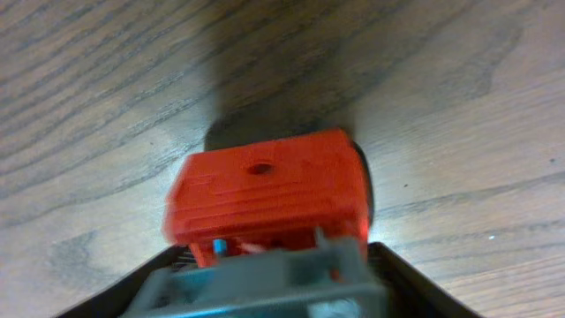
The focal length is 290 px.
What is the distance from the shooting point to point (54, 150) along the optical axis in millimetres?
116

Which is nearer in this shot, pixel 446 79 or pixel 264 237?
pixel 264 237

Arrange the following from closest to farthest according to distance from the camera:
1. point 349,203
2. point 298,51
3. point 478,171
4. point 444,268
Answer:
point 349,203, point 298,51, point 478,171, point 444,268

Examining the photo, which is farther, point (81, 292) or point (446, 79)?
point (81, 292)

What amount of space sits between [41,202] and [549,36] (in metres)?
0.210

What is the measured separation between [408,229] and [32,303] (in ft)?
0.684

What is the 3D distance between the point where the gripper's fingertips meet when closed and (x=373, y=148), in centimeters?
5.7

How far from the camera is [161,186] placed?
0.406ft

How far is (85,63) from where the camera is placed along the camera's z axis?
0.328 ft

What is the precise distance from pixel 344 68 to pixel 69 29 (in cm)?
9.4

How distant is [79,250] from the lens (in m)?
0.142

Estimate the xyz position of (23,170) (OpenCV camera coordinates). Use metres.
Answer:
(-0.109, 0.006, 0.121)

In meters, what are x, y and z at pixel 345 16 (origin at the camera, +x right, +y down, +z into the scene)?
(0.021, -0.046, 0.092)

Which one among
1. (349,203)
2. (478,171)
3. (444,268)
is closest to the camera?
(349,203)

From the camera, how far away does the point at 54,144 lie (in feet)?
0.377

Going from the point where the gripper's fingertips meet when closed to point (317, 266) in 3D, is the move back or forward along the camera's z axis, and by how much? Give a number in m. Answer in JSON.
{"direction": "back", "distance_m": 0.028}

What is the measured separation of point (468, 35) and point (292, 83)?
0.060 m

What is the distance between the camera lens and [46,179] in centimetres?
12.3

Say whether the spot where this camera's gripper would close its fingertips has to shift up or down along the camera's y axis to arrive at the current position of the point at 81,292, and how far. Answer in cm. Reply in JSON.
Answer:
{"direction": "down", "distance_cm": 4.0}

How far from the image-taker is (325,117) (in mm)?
108

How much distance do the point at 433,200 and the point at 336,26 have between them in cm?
8.5

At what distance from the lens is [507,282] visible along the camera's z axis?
149 millimetres

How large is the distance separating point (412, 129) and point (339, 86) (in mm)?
34

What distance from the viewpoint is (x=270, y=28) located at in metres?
0.094

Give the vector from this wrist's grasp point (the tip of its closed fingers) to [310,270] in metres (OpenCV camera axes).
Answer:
(0.007, -0.008, -0.028)

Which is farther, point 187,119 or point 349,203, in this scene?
point 187,119

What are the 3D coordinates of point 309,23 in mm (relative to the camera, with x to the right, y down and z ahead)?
(10, -44, 93)
